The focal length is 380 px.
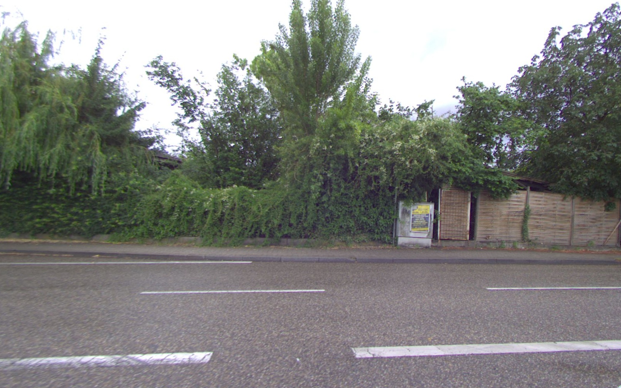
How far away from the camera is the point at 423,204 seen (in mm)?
12248

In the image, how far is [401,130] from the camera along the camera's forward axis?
1187 centimetres

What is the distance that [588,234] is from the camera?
44.1 ft

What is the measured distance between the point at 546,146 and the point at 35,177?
19.4m

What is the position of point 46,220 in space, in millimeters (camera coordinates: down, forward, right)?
(836, 12772, -8589)

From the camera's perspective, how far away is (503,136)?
50.3 feet

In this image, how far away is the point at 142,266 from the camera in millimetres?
8668

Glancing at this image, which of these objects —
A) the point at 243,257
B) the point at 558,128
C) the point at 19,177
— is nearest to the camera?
the point at 243,257

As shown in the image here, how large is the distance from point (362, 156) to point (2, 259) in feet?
32.5

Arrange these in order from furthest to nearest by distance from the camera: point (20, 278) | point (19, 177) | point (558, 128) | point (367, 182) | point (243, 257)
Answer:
1. point (558, 128)
2. point (19, 177)
3. point (367, 182)
4. point (243, 257)
5. point (20, 278)

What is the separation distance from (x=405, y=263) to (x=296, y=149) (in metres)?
5.79

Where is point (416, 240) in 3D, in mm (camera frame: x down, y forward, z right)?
(1440, 12247, 3397)

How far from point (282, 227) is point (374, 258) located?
325cm

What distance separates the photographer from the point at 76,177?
12.5 m

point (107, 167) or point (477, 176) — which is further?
point (107, 167)

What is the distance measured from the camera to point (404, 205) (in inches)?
480

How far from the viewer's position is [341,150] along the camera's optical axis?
11546 mm

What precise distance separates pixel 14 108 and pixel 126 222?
5342mm

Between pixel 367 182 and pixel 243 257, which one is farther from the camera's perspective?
pixel 367 182

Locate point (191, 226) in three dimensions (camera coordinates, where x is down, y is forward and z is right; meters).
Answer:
(1.03, 12.58, -3.84)

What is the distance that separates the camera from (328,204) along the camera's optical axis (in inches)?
478

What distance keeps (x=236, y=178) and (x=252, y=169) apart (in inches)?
44.4
